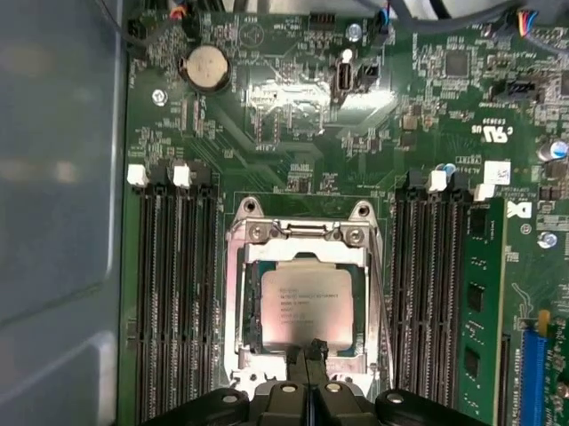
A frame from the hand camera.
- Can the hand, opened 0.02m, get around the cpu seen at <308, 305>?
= No.
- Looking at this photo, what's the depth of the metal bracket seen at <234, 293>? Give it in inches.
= 6.8
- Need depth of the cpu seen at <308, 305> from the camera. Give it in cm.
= 16.7
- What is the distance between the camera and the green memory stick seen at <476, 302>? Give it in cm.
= 15.7
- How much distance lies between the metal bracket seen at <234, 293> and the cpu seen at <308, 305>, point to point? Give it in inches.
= 1.4
